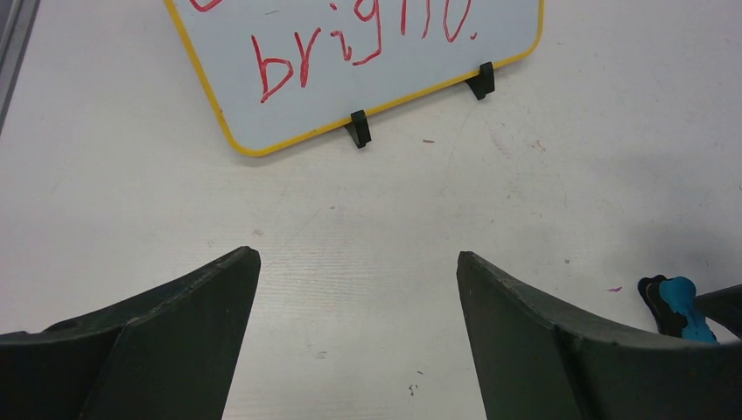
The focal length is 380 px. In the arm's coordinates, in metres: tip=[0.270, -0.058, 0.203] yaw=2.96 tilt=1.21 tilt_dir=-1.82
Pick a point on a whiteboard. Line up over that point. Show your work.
Whiteboard: pixel (302, 61)
Where the gripper would land: (326, 302)
Offset right in the picture ~ -0.034 m
Offset up in the picture ~ 0.190 m
Picture right, in the arm's axes = (cos(yaw), sin(yaw)) = (cos(2.96), sin(2.96)) = (-0.984, 0.181)
Picture up, in the arm's axes = (-sin(yaw), cos(yaw)) = (-0.181, -0.984)
Move = offset right * picture right + offset up * picture up = -0.034 * (-0.984, 0.181) + 0.190 * (-0.181, -0.984) = (-0.001, -0.193) m
Target = tip + move = (0.270, -0.058) + (-0.001, -0.193) = (0.269, -0.251) m
Distance to move = sqrt((-0.001)**2 + (-0.193)**2) = 0.193 m
Lined up already (within 0.02 m)? 0.193 >= 0.02, so no
